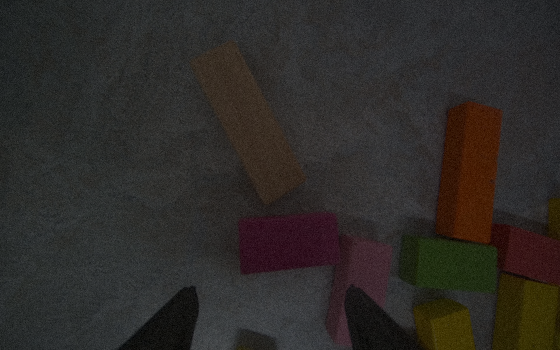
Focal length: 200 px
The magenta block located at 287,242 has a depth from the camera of 11 cm.
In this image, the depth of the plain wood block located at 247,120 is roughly 11 cm.
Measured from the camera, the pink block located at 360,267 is 11 cm away.
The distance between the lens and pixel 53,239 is 11 cm.
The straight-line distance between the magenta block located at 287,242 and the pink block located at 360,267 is 5 cm.
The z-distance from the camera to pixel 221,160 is 12 cm.
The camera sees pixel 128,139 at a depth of 11 cm.
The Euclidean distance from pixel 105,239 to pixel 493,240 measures 25 cm.
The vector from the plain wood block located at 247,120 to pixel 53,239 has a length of 12 cm.
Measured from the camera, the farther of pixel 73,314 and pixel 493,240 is pixel 493,240.
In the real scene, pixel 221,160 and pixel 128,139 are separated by 5 cm, point to point.
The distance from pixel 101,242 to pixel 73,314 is 4 cm.
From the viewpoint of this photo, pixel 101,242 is 11 cm away.
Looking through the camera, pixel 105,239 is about 11 cm away.
